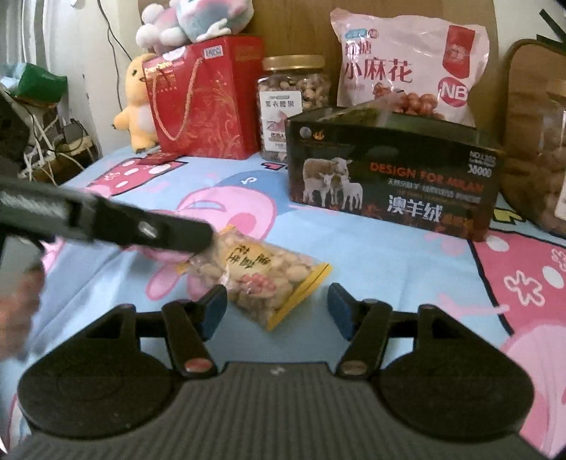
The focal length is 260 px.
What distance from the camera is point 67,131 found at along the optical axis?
531mm

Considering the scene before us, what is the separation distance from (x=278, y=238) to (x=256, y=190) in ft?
0.32

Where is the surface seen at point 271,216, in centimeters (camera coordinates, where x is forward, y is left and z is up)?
(25.0, 0.4, 0.9)

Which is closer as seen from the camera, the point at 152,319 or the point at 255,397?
the point at 255,397

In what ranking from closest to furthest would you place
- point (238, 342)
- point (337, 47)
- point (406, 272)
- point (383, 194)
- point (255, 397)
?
point (255, 397) → point (238, 342) → point (406, 272) → point (383, 194) → point (337, 47)

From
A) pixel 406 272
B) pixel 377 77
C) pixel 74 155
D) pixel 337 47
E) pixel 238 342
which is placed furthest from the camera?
pixel 74 155

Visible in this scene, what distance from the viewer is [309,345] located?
13.6cm

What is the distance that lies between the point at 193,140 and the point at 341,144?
30.0 centimetres

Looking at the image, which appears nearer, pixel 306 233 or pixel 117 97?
pixel 306 233

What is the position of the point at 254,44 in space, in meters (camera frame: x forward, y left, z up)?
(0.347, 0.034, 0.289)

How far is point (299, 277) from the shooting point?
15.8 cm

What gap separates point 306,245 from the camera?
209 millimetres

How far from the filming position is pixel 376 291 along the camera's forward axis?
161mm

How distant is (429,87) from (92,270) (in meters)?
0.43

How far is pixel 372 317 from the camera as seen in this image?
0.08 m

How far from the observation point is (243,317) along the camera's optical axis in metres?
0.16

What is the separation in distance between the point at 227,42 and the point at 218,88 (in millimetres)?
72

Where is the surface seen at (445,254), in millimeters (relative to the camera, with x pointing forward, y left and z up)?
(180, -136, -23)

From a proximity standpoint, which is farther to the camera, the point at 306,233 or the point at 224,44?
the point at 224,44

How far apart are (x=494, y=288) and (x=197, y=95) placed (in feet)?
1.45

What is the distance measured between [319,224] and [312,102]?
0.18 m

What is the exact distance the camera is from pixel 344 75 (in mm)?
321

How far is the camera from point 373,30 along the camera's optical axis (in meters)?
0.27
